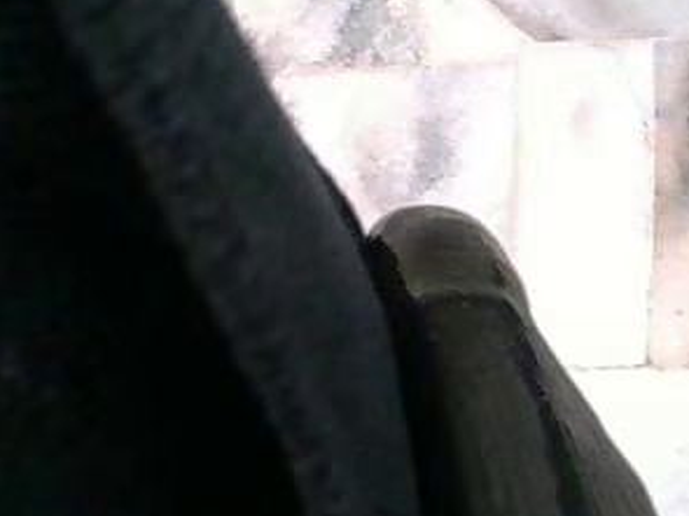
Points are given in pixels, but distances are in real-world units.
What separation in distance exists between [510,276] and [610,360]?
0.70 metres

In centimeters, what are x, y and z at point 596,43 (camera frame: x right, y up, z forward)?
(22.3, 18.9, 86.8)

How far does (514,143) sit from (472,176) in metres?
0.05

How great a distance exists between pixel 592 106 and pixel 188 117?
814 mm

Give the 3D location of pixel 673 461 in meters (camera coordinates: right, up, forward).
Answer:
(0.251, -0.155, 0.738)

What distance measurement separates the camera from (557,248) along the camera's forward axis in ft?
2.60

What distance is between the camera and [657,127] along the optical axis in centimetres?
84.3

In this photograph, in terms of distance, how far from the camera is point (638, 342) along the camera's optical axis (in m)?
0.77

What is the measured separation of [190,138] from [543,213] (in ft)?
2.47

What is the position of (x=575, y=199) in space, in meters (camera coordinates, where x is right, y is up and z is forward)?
(0.193, 0.048, 0.811)

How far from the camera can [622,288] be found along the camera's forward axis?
2.580 feet

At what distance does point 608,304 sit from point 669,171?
0.14 m

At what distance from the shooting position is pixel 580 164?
0.82 metres

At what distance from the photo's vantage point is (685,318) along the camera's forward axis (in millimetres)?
783

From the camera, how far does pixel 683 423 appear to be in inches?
29.52

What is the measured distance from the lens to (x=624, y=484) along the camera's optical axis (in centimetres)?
6.7

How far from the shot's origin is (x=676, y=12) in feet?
2.91
